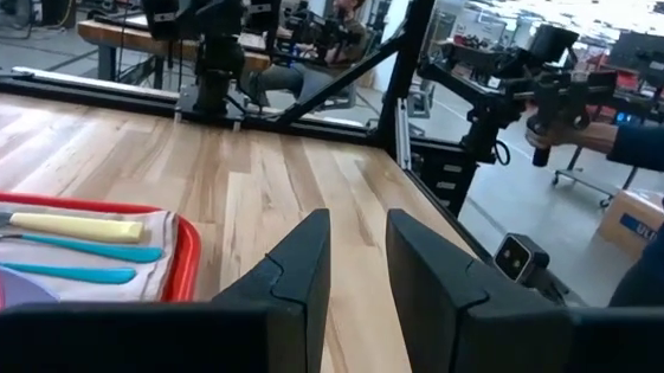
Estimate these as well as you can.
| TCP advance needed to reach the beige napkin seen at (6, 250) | 164 millimetres |
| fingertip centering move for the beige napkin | 269 millimetres to the left / 115 millimetres down |
